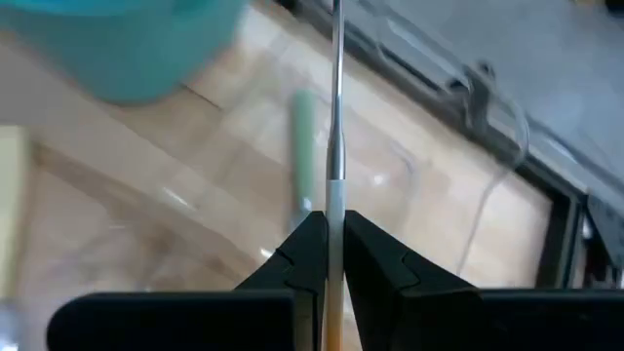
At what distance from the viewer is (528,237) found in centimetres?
31.5

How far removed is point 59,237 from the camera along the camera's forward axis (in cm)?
20.7

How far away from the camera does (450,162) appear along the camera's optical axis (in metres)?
0.314

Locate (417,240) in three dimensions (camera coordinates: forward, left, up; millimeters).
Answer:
(279, -94, -58)

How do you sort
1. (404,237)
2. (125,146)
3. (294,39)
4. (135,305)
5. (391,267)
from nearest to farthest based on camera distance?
(135,305)
(391,267)
(125,146)
(404,237)
(294,39)

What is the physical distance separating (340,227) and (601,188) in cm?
39.9

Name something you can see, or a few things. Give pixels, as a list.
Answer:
- thin metal shaft (335,116)

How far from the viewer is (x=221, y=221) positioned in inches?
9.41

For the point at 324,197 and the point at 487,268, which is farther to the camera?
the point at 487,268

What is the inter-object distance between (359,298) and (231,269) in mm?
167

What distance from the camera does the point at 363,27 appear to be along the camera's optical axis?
1.045ft

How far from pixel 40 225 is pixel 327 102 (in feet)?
0.769

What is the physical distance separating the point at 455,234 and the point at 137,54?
289mm

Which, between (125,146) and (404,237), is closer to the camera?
(125,146)

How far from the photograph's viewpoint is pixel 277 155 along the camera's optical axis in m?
0.266

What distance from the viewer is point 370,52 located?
1.036 feet

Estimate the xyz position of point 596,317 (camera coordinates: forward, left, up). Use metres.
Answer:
(0.036, -0.033, -0.016)

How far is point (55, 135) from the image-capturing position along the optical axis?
224 mm
